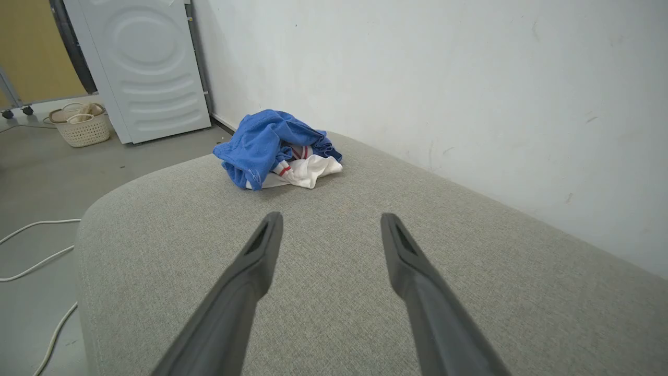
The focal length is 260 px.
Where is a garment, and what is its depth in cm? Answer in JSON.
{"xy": [256, 149], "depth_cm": 34.4}
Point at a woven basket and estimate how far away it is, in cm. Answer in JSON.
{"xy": [82, 127], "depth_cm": 134.1}
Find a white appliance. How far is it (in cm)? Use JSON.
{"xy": [133, 32], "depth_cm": 116.2}
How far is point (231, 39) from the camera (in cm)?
115.1
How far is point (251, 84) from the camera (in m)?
1.15
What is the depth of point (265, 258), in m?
0.09
